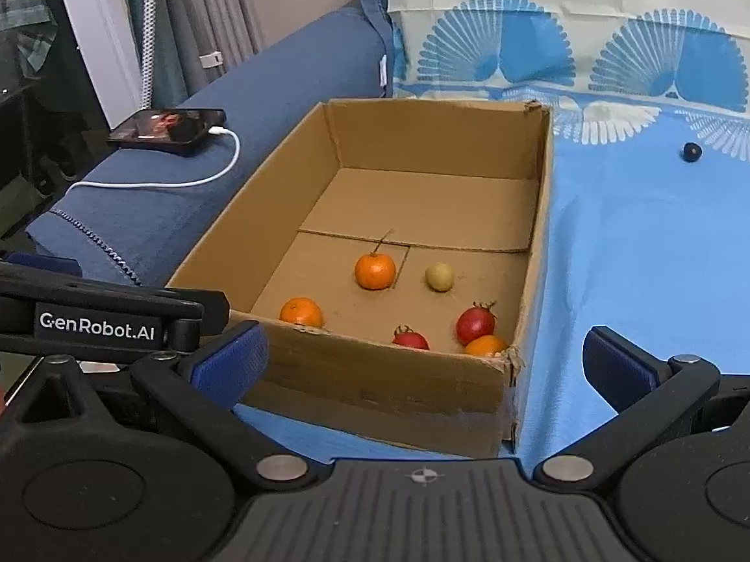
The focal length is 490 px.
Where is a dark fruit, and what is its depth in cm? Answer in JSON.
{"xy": [475, 321], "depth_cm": 39.6}
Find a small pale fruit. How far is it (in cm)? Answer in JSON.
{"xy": [439, 277], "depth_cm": 45.6}
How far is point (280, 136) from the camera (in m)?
0.570
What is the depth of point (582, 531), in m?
0.044
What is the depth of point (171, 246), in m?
0.431
